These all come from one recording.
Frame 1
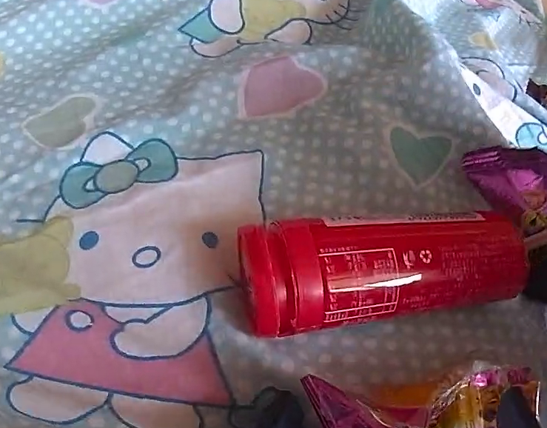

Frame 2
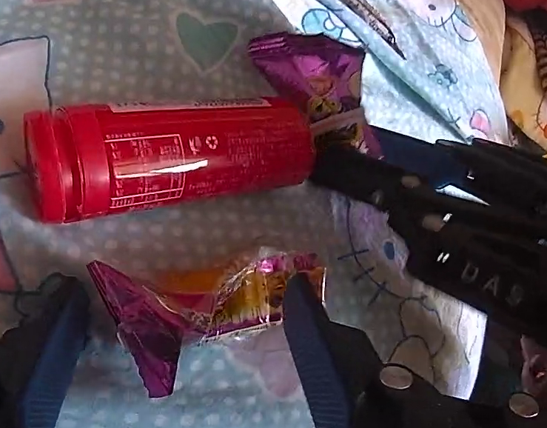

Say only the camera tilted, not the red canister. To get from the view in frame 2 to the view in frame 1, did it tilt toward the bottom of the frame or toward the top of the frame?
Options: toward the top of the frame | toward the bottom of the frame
toward the top of the frame
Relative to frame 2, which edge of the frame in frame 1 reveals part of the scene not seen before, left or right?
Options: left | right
left
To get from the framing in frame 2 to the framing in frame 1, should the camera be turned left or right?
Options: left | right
left
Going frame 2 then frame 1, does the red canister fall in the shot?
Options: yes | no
yes
